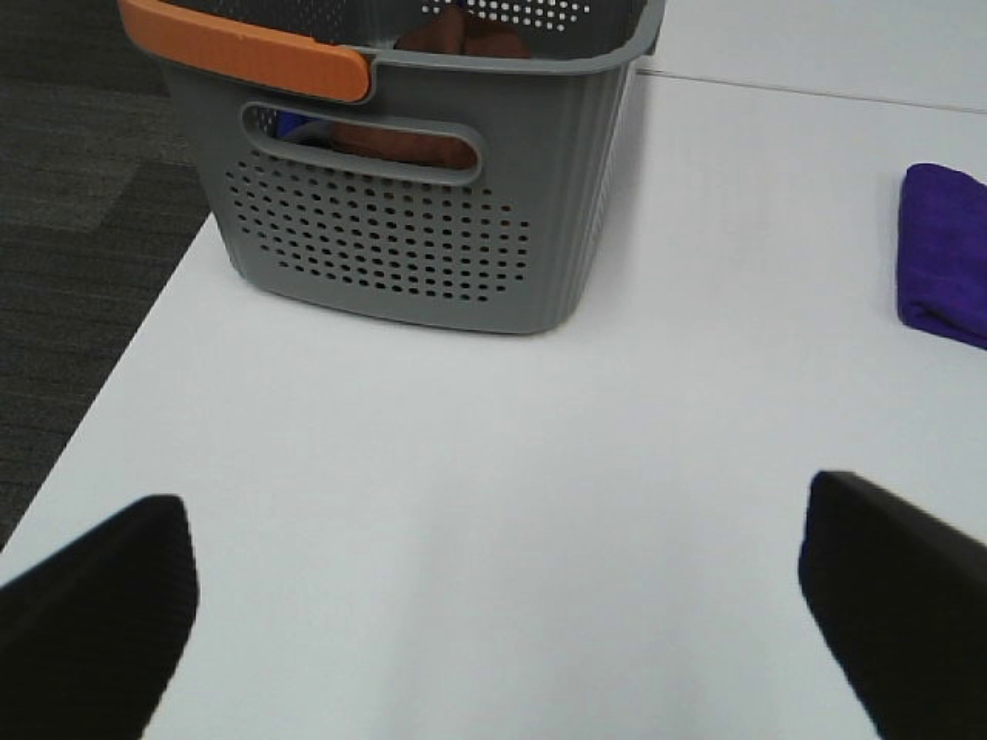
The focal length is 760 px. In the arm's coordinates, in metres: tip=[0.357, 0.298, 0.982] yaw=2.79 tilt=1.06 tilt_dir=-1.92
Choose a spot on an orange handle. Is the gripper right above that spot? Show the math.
Orange handle: pixel (245, 45)
Going straight down, the gripper lands: below the picture
Error right in the picture ≈ -0.102 m
Error up in the picture ≈ 0.253 m
Picture right, in the arm's axes = (cos(yaw), sin(yaw)) = (cos(2.79), sin(2.79)) = (-0.939, 0.344)
Picture up, in the arm's axes = (-sin(yaw), cos(yaw)) = (-0.344, -0.939)
Move = error right × picture right + error up × picture up = -0.102 × (-0.939, 0.344) + 0.253 × (-0.344, -0.939) = (0.009, -0.273) m
New position = tip + move = (0.357, 0.298) + (0.009, -0.273) = (0.366, 0.025) m
Length of the move = √(0.009² + (-0.273)²) = 0.273 m
Lined up (within 0.02 m)? 0.273 ≥ 0.02, so no
